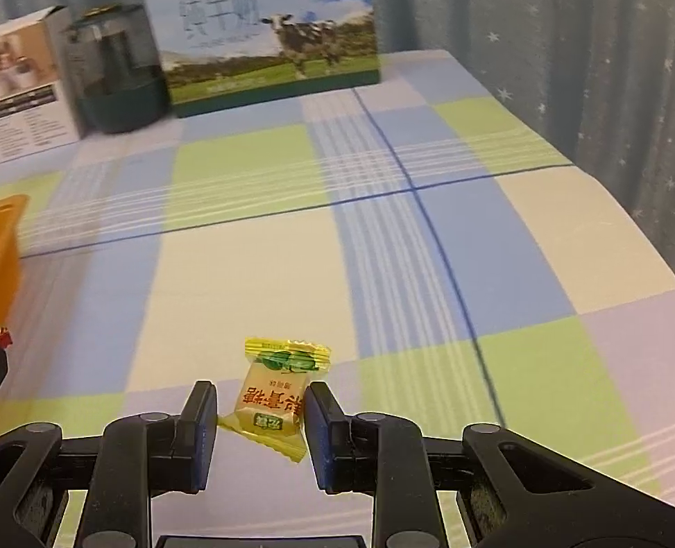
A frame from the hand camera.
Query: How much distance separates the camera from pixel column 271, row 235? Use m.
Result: About 0.420m from the camera.
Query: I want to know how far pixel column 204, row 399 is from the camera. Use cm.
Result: It's 12.0cm away.
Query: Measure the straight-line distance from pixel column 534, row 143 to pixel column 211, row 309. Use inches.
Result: roughly 14.1in
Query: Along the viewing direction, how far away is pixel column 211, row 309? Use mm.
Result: Its depth is about 359mm.
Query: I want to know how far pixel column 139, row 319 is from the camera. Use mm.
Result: It's roughly 357mm from the lens.
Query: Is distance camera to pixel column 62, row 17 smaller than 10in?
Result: No
